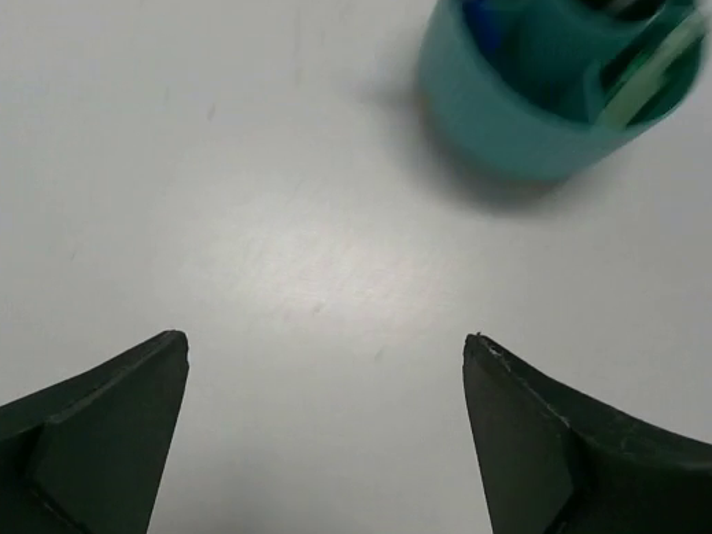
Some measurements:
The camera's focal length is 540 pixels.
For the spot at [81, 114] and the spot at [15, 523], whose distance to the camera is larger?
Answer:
the spot at [81, 114]
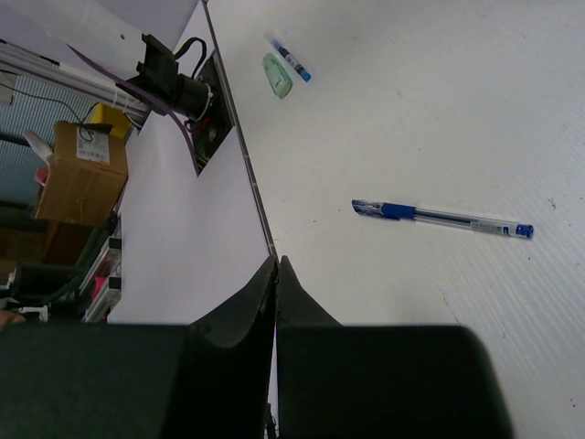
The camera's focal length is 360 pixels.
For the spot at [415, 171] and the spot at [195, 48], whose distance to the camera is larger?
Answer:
the spot at [195, 48]
